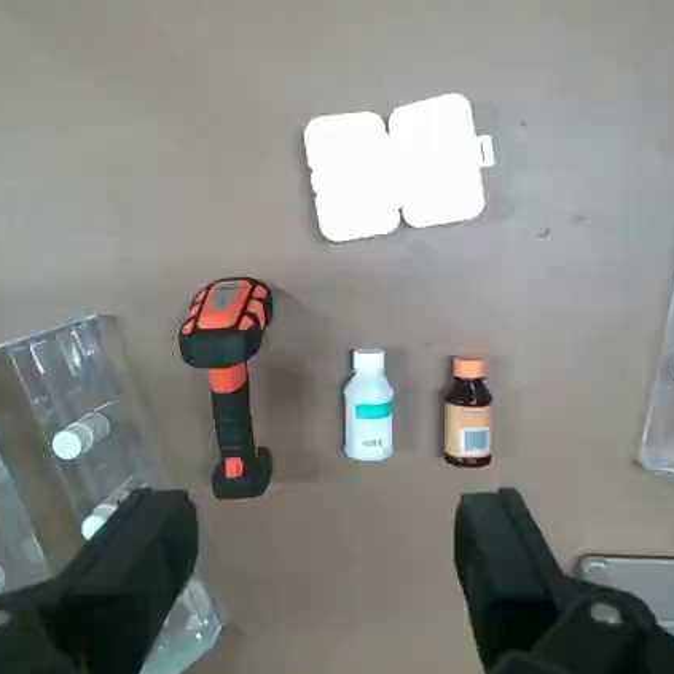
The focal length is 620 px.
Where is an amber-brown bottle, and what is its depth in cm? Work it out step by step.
Pixel: (469, 415)
Edge pixels: (468, 357), (468, 466)
Apparent span = 466 - 357 = 109 px
Physical span ≈ 9.9 cm
Distance from the camera = focal length * physical span / apparent span = 620 * 9.9 / 109 = 56.3 cm
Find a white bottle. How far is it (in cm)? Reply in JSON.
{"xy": [365, 405], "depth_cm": 55.8}
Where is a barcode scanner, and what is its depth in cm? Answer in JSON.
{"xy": [227, 384], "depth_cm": 50.5}
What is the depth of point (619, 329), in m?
0.58
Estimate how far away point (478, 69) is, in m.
0.55
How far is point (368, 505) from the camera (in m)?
0.61
